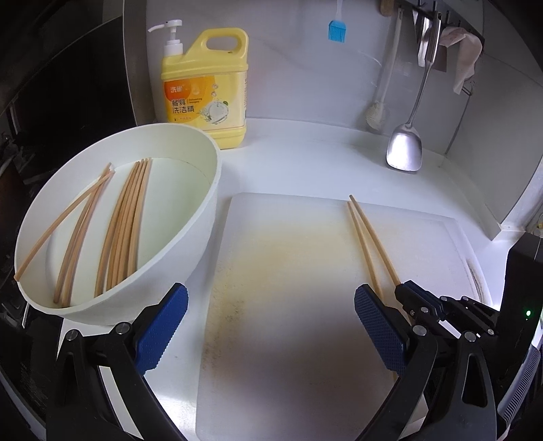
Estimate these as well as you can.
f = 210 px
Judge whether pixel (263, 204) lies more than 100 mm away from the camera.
Yes
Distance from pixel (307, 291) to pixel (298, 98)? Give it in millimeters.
Somewhere around 352 mm.
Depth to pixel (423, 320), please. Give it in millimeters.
Approximately 115 mm.
